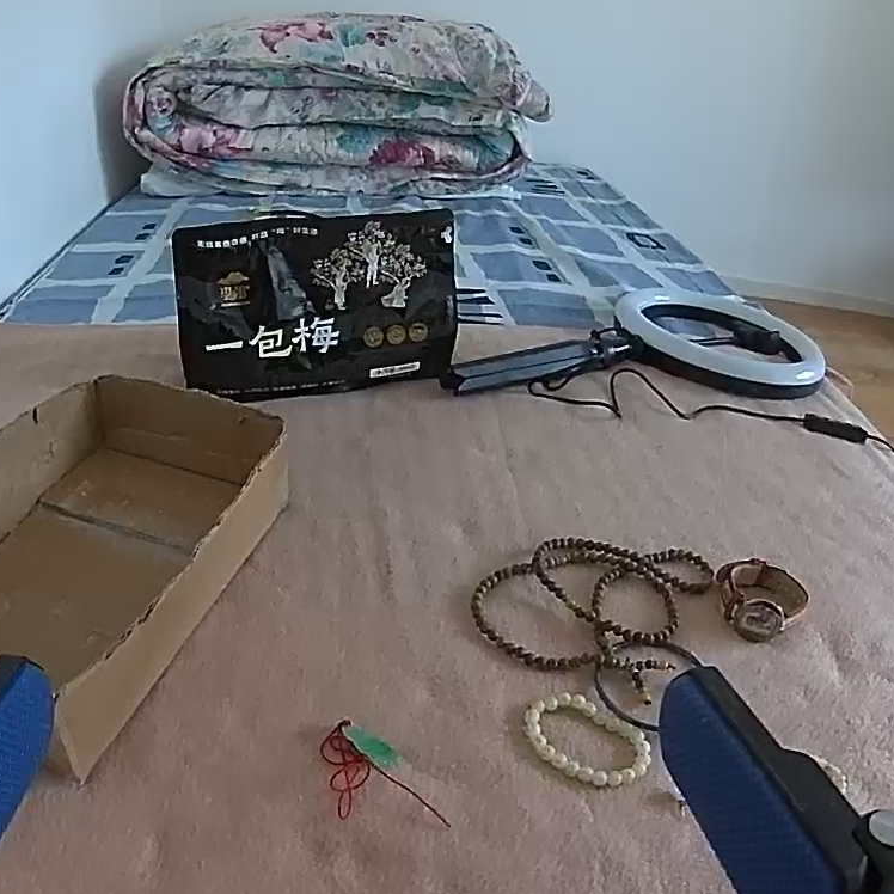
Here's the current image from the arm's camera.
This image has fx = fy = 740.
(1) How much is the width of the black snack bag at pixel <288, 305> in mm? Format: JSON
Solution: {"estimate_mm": 149}
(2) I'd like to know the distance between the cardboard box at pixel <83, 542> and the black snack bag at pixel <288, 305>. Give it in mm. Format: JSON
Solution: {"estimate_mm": 257}
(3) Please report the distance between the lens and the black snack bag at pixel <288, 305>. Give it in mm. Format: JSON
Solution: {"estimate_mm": 590}
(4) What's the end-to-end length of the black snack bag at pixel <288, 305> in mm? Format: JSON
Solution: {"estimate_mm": 234}
